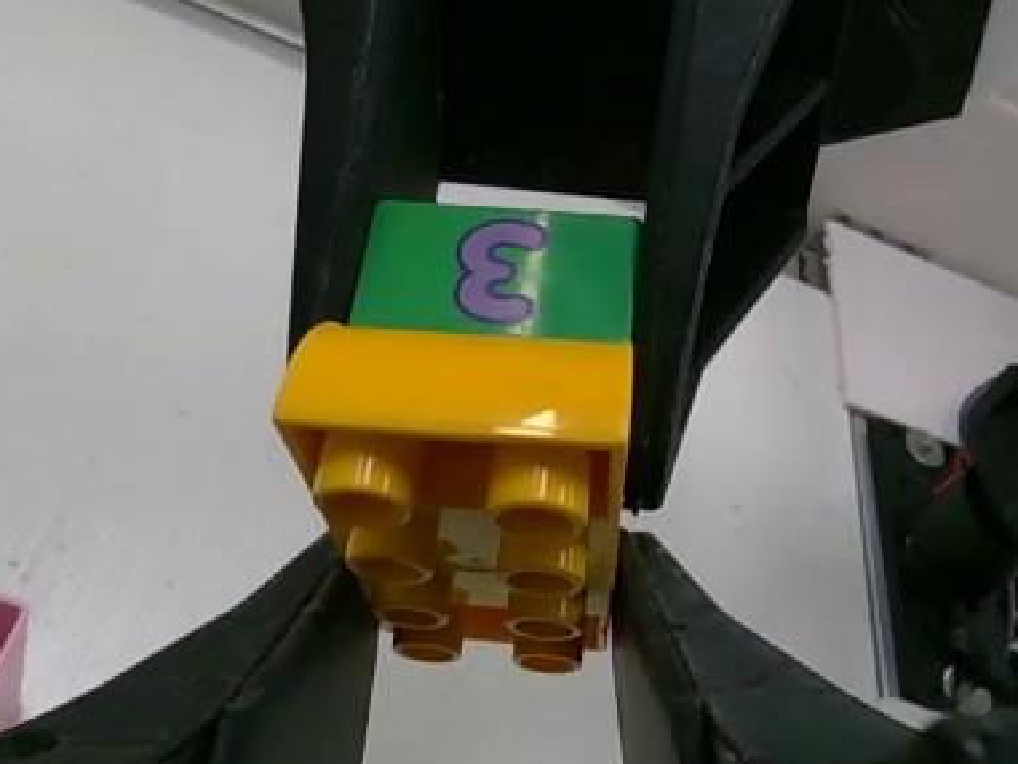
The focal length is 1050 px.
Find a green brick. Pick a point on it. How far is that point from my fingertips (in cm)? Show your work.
Where the fingertips would meet: pixel (487, 548), depth ≈ 14.9 cm
Green brick: pixel (471, 271), depth ≈ 11.4 cm
Forward = object depth − fingertip depth = 11.4 − 14.9 = -3.5 cm
Right of the fingertips ≈ 0.0 cm
Down from the fingertips ≈ -3.4 cm
Straight-line distance = √(forward² + right² + down²) = √((-3.5)² + 0.0² + (-3.4)²) = 4.9 cm
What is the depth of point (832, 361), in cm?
69.8
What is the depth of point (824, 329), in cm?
71.7
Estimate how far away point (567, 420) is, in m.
0.09
